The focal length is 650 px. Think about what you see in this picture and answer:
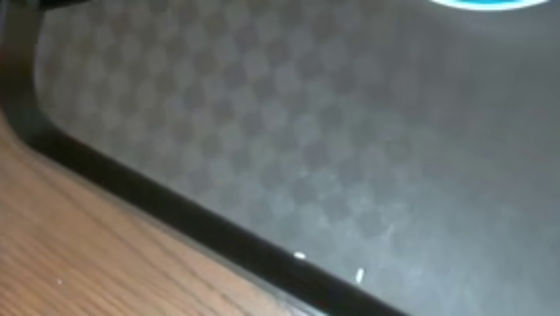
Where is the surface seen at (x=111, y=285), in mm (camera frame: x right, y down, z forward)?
(-85, 67, 357)

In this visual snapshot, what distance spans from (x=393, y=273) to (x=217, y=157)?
0.10 m

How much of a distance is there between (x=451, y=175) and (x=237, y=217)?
0.11 metres

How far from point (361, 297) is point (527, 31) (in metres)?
0.13

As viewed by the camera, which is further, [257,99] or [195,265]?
[195,265]

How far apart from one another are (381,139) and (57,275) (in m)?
0.20

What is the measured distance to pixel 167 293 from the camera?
0.34 meters

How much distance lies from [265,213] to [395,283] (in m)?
0.07

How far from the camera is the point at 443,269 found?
26.3 centimetres

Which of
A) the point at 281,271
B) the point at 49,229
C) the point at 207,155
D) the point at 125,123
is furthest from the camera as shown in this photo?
the point at 49,229

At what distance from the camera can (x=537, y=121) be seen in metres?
0.24

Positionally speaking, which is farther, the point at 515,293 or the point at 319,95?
the point at 319,95

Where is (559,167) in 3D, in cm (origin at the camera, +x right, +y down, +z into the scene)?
(10.8, 0.3, 23.8)

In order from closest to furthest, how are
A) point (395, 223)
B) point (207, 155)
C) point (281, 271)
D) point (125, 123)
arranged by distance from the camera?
point (395, 223) → point (281, 271) → point (207, 155) → point (125, 123)

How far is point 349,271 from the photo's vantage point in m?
0.28

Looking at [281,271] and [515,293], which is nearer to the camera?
[515,293]

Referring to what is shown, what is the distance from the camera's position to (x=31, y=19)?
1.222 ft

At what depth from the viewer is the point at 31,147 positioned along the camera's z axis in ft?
1.21

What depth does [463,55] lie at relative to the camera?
258mm

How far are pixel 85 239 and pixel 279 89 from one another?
5.51 inches

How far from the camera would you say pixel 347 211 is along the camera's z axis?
285mm

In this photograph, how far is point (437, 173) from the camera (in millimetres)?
264

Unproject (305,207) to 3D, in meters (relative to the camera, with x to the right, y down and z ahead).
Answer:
(0.012, 0.022, 0.296)
